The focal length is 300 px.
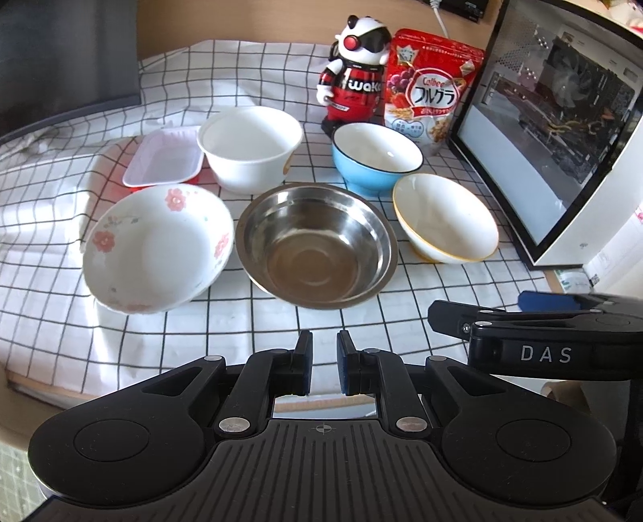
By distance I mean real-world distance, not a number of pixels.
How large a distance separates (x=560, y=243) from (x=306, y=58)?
0.56 meters

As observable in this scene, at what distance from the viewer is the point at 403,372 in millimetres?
86

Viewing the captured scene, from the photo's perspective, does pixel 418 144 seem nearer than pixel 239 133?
No

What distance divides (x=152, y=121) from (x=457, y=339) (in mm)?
618

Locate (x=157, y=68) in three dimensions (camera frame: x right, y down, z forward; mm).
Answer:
(-309, -369, 411)

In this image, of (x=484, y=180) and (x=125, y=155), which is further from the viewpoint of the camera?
(x=484, y=180)

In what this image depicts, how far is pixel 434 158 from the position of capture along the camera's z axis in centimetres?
56.4

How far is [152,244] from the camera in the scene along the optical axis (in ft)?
1.11

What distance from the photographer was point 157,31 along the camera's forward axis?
36.9 cm

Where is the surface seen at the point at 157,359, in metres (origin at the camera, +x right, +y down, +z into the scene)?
(-0.166, 0.095, 0.260)

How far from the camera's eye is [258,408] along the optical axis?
0.219 feet

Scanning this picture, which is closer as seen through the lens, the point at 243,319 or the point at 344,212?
the point at 243,319

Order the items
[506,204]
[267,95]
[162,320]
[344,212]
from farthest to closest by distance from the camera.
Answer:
1. [267,95]
2. [506,204]
3. [344,212]
4. [162,320]

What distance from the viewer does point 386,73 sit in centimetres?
43.4

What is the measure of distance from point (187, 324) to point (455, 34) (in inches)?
28.18

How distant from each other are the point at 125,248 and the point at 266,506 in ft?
1.22

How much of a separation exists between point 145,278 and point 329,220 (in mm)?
236

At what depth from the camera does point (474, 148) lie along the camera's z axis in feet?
1.75

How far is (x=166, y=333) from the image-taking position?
0.28 meters

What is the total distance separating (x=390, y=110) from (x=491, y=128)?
0.21 m

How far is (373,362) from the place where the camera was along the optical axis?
0.341ft

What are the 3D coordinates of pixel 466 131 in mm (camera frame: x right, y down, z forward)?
(310, -288, 551)

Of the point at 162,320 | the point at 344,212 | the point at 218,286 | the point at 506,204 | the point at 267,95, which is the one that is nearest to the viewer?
the point at 162,320
